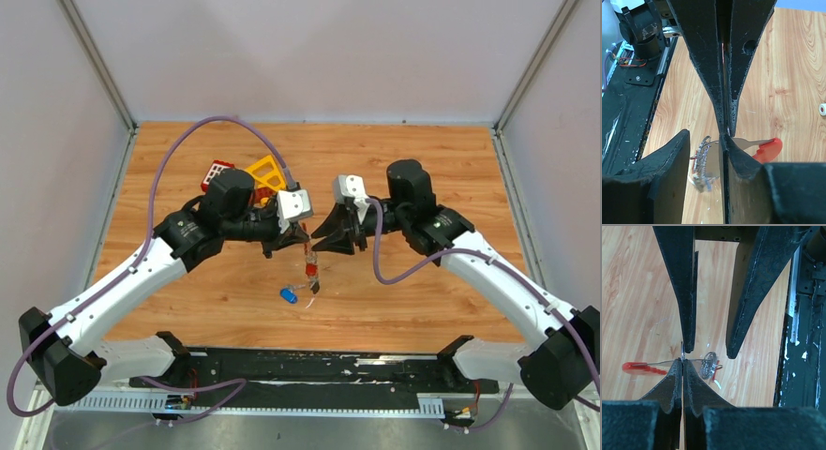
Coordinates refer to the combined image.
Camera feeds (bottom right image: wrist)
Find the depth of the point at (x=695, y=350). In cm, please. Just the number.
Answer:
39.8
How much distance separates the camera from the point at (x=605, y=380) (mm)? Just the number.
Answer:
367
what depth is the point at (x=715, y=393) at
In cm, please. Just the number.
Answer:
8.7
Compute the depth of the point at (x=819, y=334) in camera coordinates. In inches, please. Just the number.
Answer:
16.7
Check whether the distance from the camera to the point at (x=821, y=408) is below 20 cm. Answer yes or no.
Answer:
No
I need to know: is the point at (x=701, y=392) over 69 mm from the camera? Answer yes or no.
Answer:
Yes
